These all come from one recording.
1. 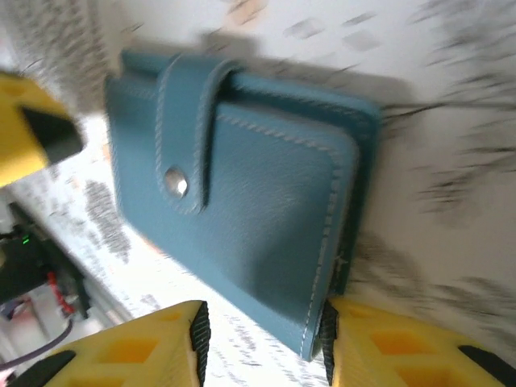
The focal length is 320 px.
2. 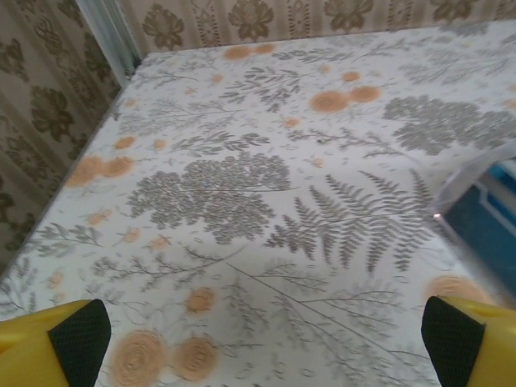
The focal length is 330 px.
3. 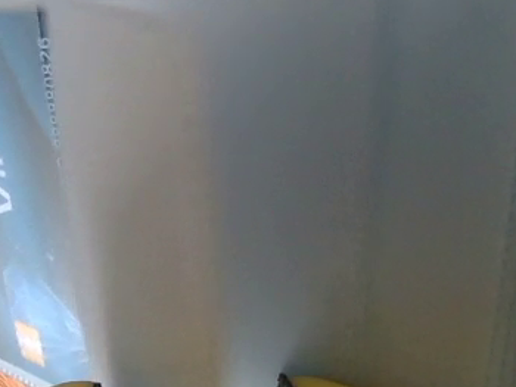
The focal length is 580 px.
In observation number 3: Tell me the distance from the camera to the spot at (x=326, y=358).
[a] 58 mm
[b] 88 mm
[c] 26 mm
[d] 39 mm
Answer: b
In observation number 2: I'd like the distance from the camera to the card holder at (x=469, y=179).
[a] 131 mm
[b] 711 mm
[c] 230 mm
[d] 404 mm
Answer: c
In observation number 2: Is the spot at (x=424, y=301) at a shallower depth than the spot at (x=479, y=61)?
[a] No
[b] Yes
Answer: b
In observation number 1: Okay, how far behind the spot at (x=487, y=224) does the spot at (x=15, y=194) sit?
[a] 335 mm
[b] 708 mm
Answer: a
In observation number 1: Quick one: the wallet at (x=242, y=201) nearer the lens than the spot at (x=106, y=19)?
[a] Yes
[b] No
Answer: a
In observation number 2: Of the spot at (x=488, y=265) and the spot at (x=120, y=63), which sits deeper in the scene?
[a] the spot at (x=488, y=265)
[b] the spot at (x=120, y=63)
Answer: b
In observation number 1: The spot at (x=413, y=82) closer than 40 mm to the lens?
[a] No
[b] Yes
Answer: a
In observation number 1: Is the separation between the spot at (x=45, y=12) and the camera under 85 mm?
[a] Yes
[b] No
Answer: b
